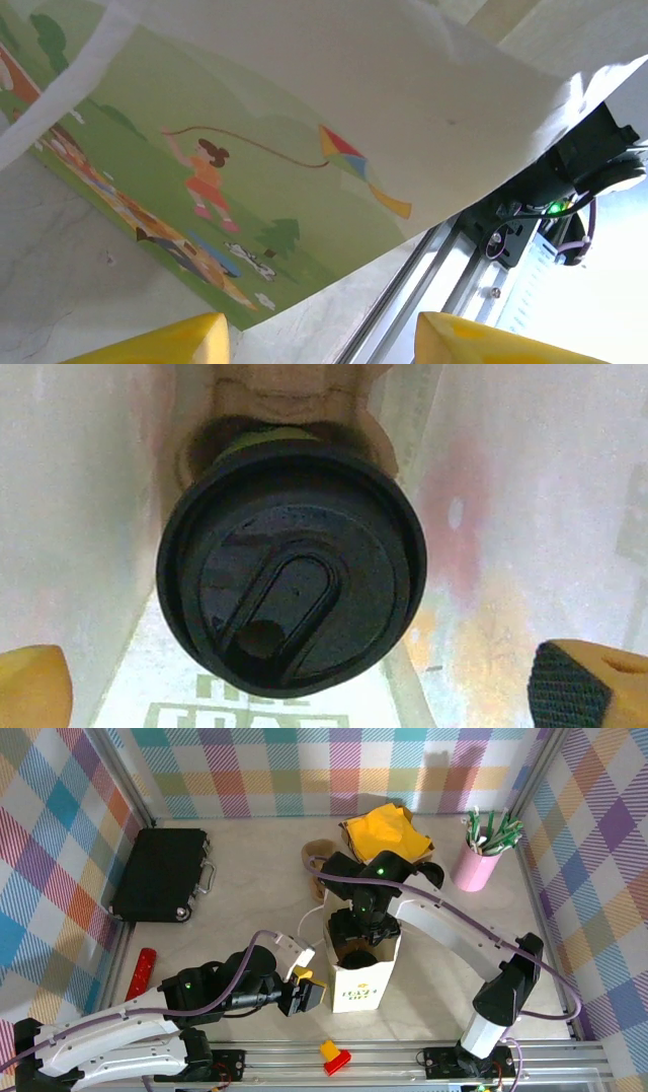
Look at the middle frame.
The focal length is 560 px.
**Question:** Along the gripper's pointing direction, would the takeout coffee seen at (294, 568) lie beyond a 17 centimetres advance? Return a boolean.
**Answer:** False

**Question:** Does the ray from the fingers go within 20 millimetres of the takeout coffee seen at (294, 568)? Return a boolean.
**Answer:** False

